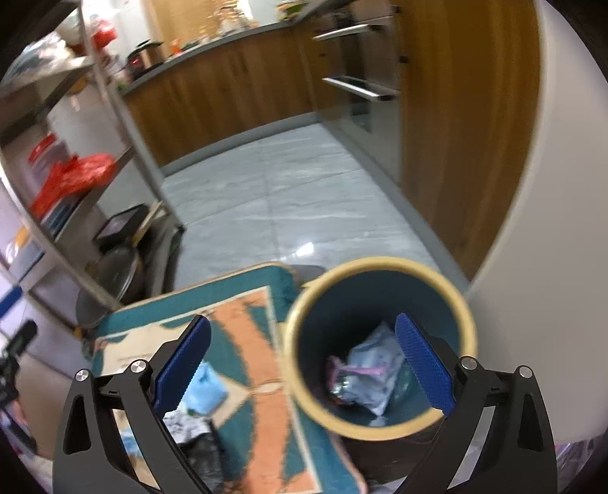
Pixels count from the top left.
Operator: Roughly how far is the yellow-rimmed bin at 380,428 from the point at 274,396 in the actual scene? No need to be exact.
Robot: approx 6 inches
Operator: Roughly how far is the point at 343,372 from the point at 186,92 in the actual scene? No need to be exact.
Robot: approx 65 inches
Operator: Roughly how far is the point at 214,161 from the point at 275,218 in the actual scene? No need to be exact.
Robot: approx 34 inches
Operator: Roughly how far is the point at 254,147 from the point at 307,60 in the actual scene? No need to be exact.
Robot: approx 26 inches
